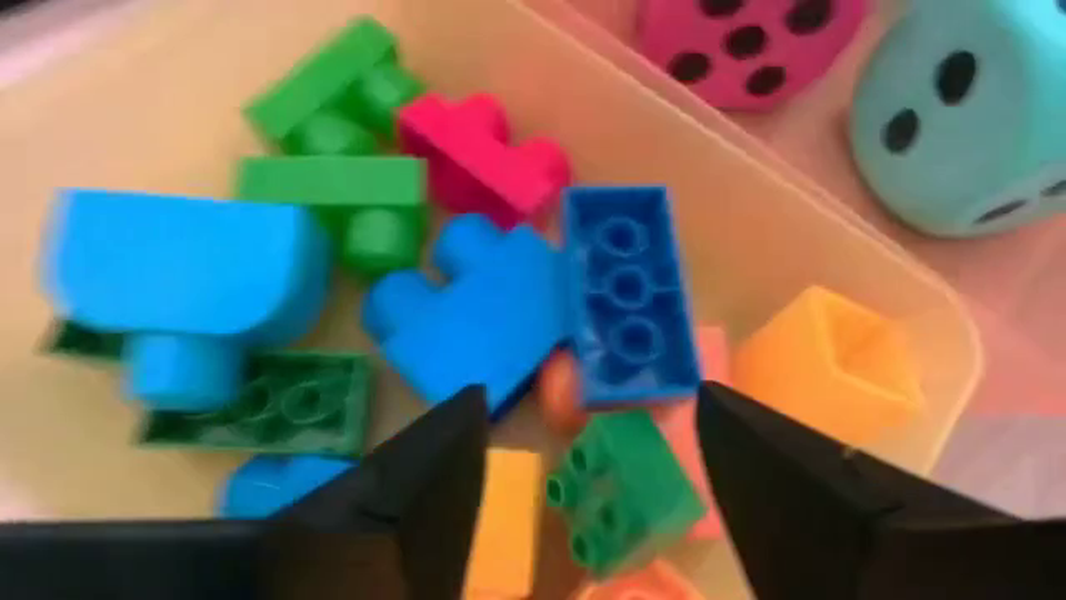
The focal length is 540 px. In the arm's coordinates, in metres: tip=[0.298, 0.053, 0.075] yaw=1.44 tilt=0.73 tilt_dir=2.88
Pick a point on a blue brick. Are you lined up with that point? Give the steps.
Blue brick: pixel (627, 302)
Where the gripper would land if lowered straight down: (540, 449)
Offset right in the image ≈ 0.020 m
Offset up in the image ≈ 0.037 m
Image right, in the arm's axes = (cos(yaw), sin(yaw)) = (cos(1.44), sin(1.44)) = (0.130, 0.991)
Image up, in the arm's axes = (-sin(yaw), cos(yaw)) = (-0.991, 0.130)
Move = offset right * image right + offset up * image up = 0.020 * (0.130, 0.991) + 0.037 * (-0.991, 0.130) = (-0.034, 0.025) m
Goal = tip + move = (0.298, 0.053) + (-0.034, 0.025) = (0.264, 0.078) m
Length of the move = sqrt((-0.034)^2 + 0.025^2) = 0.042 m
Lined up (within 0.02 m)? 0.042 >= 0.02, so no
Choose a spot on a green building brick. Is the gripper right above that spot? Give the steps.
Green building brick: pixel (623, 497)
Where the gripper would land if lowered straight down: (540, 449)
Offset right in the image ≈ 0.015 m
Offset up in the image ≈ -0.018 m
Image right, in the arm's axes = (cos(yaw), sin(yaw)) = (cos(1.44), sin(1.44)) = (0.130, 0.991)
Image up, in the arm's axes = (-sin(yaw), cos(yaw)) = (-0.991, 0.130)
Move = offset right * image right + offset up * image up = 0.015 * (0.130, 0.991) + (-0.018) * (-0.991, 0.130) = (0.020, 0.013) m
Goal = tip + move = (0.298, 0.053) + (0.020, 0.013) = (0.318, 0.066) m
Length of the move = sqrt(0.020^2 + 0.013^2) = 0.024 m
Lined up (within 0.02 m)? 0.024 >= 0.02, so no
